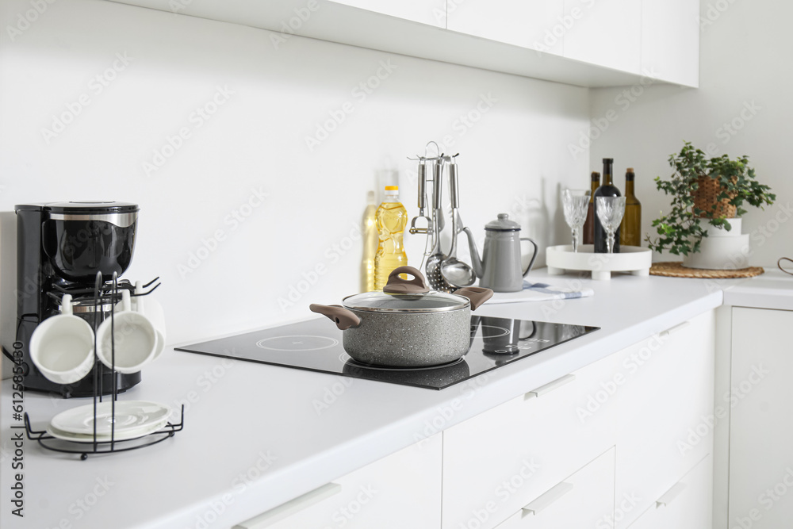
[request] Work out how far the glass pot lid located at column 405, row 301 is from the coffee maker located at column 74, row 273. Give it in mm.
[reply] 581 mm
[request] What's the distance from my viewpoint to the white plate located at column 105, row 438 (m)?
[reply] 1.567 m
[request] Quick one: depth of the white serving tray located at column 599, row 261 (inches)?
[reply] 123.0 in
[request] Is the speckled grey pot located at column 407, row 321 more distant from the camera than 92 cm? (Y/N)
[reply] Y
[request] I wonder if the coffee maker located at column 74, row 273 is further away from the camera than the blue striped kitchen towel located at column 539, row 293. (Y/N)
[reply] N
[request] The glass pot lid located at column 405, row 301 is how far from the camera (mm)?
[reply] 2019 mm
